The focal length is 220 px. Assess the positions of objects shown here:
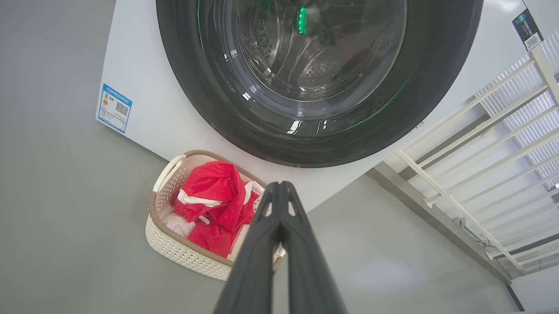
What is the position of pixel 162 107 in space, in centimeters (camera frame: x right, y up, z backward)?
(-26.1, 11.1, -47.9)

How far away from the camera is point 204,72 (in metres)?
0.38

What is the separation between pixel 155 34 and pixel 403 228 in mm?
1441

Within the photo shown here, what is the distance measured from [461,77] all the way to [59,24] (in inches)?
44.66

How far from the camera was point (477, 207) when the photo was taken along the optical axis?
1.57 m

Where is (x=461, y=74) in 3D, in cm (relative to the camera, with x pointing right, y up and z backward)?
(31.1, 14.2, -35.7)

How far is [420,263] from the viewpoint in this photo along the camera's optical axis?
3.647ft

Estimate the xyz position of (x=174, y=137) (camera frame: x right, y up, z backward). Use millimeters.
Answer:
(-256, 49, -527)

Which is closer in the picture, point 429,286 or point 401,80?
point 401,80

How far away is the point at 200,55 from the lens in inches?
14.45

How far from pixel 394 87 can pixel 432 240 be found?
1431mm

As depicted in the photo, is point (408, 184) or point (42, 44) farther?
point (408, 184)

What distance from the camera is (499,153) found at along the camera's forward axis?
4.402 ft

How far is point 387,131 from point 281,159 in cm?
21.3

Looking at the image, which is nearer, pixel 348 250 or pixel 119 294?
pixel 119 294

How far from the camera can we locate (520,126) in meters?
1.22

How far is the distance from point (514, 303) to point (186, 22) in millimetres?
2705

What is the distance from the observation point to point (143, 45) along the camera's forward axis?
398 mm

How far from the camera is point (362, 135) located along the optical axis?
0.41m

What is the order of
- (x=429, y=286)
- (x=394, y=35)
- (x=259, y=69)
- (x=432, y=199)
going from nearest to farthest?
(x=394, y=35) → (x=259, y=69) → (x=429, y=286) → (x=432, y=199)

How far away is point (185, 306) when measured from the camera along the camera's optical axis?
1.408ft

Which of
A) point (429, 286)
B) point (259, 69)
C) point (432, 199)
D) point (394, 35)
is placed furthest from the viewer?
point (432, 199)

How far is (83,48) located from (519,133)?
7.215 ft
